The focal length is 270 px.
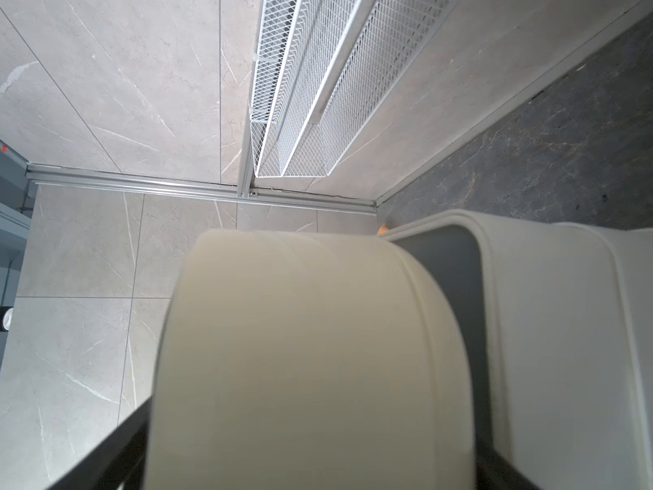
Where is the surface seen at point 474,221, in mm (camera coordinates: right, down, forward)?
(54, -8, 109)

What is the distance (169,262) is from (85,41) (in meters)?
0.477

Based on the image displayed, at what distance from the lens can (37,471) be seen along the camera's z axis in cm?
51.6

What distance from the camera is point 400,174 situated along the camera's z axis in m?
0.751

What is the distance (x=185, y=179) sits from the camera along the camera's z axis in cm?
72.0

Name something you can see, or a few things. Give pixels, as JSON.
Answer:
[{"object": "grey lid", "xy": [439, 259]}]

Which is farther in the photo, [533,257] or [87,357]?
[87,357]

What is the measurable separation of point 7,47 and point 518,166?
2.547 ft

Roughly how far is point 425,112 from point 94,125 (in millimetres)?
638

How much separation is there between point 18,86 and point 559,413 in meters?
0.714

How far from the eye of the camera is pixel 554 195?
0.429m

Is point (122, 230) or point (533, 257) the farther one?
point (122, 230)

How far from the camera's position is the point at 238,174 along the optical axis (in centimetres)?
71.5

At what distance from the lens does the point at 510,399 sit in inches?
3.59

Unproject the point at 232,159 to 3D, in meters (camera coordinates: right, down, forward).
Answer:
(-0.231, -0.192, 0.641)

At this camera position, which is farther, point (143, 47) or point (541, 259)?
point (143, 47)

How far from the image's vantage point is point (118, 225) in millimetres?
668

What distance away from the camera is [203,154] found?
2.013ft
